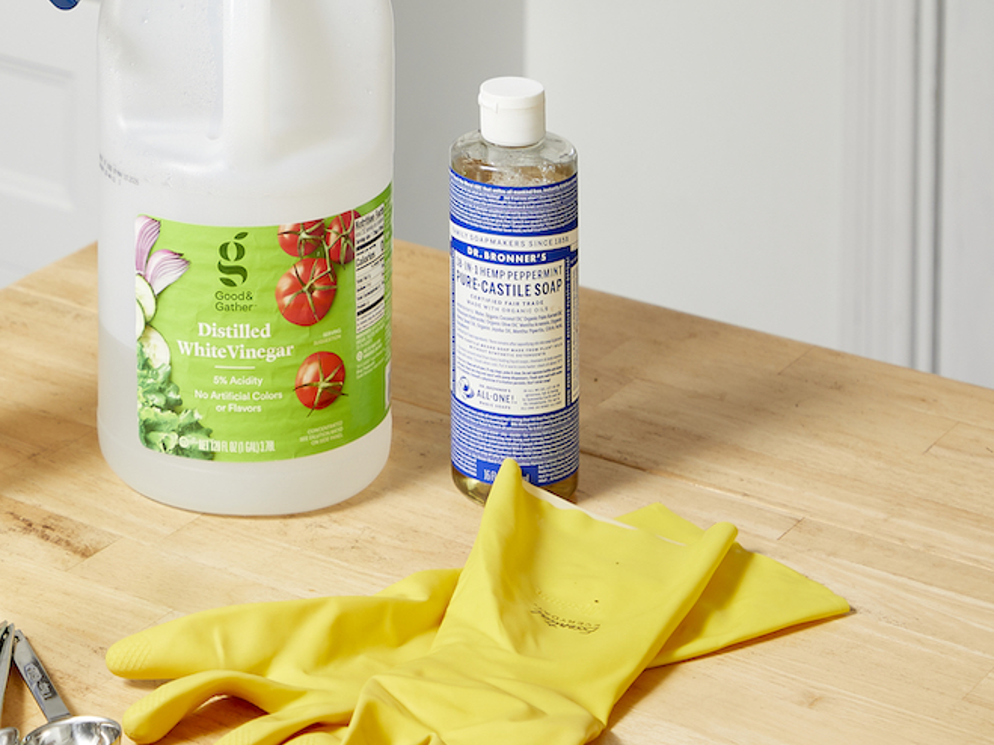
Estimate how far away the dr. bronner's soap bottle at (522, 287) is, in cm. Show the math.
Endpoints: (527, 79), (530, 483)
True size ≈ 19.2 cm
Size in pixels = √((530 - 527)² + (483 - 79)²) = 404 px
Focal length ≈ 4400 px
Distance = focal length × true size / size in pixels = 4400 × 19.2 / 404 = 209.1 cm
